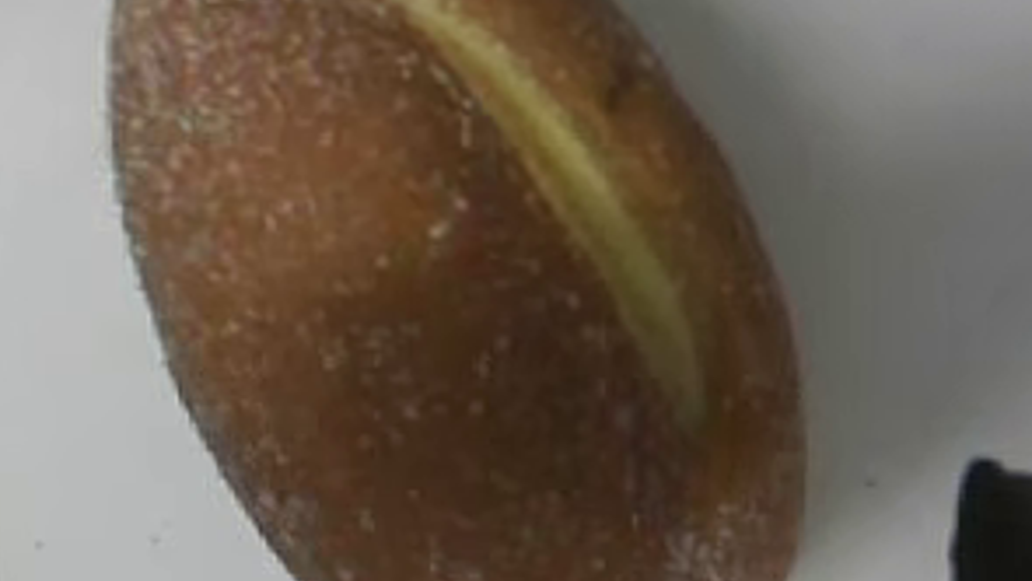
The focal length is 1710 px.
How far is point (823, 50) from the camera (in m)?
0.220
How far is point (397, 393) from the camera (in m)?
0.164
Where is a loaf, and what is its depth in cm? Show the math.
Pixel: (453, 253)
Edge pixels: (190, 411), (686, 101)
Size in the image = sqrt((686 - 190)^2 + (411 - 101)^2) = 585 px
True size: about 5.9 cm
Distance from the camera = focal length * true size / size in the image = 1710 * 5.9 / 585 = 17.2 cm
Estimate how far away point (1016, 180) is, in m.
0.222
